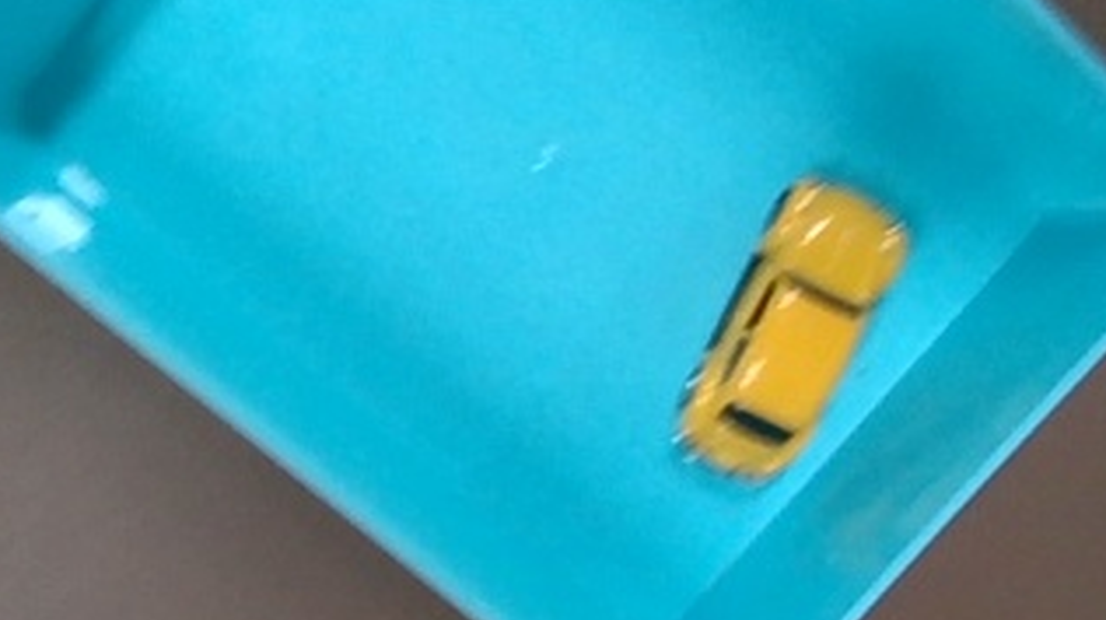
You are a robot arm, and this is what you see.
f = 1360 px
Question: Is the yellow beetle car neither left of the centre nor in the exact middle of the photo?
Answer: Yes.

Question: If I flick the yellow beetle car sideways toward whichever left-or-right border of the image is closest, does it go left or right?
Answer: Right.

